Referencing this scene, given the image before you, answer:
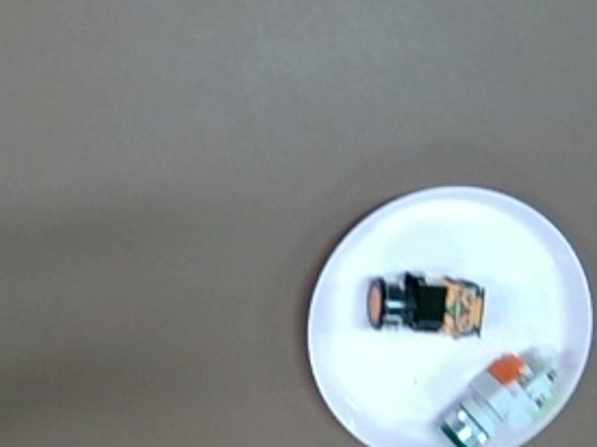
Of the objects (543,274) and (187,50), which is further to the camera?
(543,274)

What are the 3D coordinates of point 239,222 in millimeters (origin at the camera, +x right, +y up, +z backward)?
(-38, 0, -543)

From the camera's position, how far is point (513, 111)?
0.56 meters

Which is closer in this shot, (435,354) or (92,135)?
(92,135)

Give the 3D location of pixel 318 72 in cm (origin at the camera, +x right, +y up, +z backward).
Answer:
(1.1, 9.4, -53.8)

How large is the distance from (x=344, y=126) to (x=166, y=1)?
0.14 m

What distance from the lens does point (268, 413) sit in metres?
0.56

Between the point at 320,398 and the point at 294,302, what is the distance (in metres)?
0.07

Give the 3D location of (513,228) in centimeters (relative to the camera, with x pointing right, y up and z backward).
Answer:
(13.6, -0.4, -55.7)

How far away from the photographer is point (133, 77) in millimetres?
523

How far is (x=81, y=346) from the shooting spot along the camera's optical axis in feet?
1.76

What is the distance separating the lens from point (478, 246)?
0.56 metres

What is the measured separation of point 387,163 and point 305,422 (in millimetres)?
180

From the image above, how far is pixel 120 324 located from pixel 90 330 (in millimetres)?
20

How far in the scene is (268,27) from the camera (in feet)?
1.74

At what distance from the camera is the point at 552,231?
21.76 inches

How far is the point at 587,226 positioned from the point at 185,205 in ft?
0.86

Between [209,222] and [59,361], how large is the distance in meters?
0.14

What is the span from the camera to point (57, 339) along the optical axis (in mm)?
535

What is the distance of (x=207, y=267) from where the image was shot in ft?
1.78
